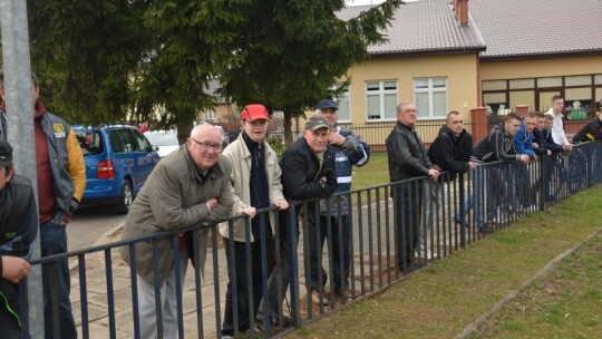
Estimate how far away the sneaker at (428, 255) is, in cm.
730.7
